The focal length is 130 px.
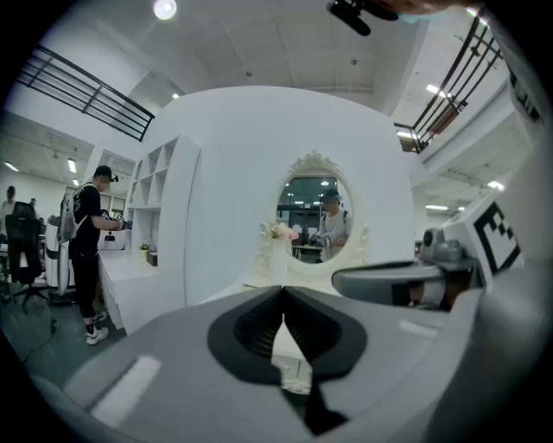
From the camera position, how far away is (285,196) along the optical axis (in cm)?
80.5

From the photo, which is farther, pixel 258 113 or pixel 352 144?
pixel 258 113

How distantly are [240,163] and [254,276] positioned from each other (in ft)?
2.600

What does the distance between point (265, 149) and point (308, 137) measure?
309 mm

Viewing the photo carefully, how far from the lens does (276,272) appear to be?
615 millimetres

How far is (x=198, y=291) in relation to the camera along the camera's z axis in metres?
0.887

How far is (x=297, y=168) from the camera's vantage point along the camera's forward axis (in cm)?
74.4

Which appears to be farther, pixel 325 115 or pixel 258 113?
pixel 258 113

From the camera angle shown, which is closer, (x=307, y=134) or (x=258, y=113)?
(x=307, y=134)

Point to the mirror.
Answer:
(316, 212)

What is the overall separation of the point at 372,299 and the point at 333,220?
2.244 ft

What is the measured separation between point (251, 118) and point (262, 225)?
3.120ft

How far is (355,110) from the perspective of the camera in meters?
0.721

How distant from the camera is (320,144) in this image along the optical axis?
2.485 feet

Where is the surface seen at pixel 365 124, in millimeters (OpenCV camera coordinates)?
(608, -683, 697)

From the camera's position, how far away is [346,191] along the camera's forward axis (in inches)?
27.66

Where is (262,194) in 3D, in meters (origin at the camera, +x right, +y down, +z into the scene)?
(-0.111, -0.172, 0.839)

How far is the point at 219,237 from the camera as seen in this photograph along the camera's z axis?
88.7cm
